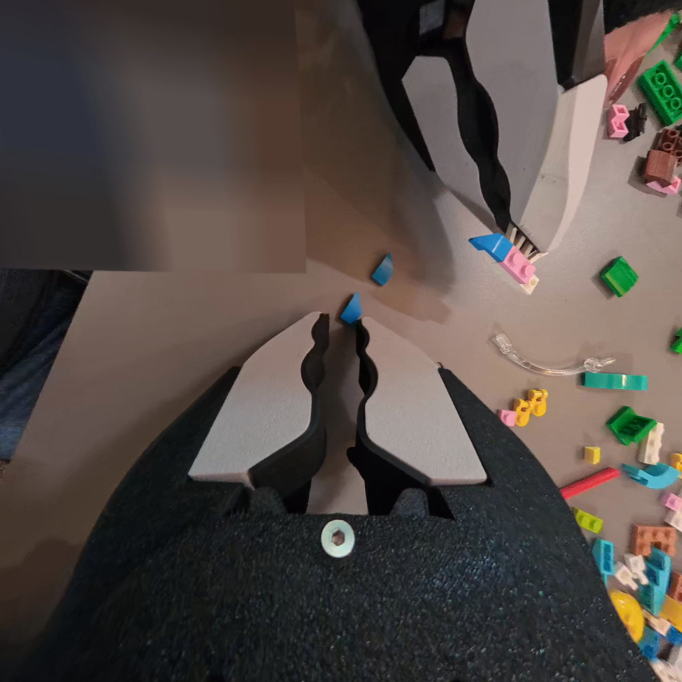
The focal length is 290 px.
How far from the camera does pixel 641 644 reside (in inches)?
6.39

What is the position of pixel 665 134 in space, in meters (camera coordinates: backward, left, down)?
(-0.161, -0.183, -0.116)

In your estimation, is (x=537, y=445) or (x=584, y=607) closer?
(x=584, y=607)

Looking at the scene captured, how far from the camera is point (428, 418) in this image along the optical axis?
7.7 centimetres

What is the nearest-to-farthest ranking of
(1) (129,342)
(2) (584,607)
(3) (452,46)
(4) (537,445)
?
(2) (584,607)
(3) (452,46)
(1) (129,342)
(4) (537,445)

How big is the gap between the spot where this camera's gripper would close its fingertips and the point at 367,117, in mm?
106

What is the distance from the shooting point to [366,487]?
14.7 cm

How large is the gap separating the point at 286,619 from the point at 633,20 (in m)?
0.157

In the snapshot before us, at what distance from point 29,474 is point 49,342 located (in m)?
0.137

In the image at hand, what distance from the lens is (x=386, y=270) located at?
5.69 inches

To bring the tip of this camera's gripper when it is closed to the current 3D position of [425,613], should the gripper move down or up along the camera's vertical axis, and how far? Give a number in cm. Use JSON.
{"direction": "down", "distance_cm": 4.9}

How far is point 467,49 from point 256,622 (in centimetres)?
15.5

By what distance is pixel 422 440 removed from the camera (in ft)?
0.232

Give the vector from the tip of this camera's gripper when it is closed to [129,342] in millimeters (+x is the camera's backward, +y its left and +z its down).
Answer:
(6, 101, 11)

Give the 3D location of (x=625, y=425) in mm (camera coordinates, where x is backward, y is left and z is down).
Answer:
(-161, -160, 48)

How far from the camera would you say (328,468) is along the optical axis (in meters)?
0.147

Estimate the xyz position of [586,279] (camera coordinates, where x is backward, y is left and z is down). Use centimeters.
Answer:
(-16.1, -13.8, -3.5)

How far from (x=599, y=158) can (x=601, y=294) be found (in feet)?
0.251

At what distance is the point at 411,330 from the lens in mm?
151

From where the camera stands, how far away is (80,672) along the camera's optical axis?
0.036 m

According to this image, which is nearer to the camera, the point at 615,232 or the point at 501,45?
the point at 501,45

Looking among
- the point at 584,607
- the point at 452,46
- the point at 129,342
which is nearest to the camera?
the point at 584,607

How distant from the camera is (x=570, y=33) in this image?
7.2 centimetres

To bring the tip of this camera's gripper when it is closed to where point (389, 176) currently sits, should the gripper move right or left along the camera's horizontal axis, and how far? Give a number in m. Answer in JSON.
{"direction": "right", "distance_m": 0.025}

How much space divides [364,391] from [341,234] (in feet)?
0.278

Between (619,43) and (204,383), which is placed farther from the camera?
(204,383)

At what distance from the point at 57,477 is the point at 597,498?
0.281 m
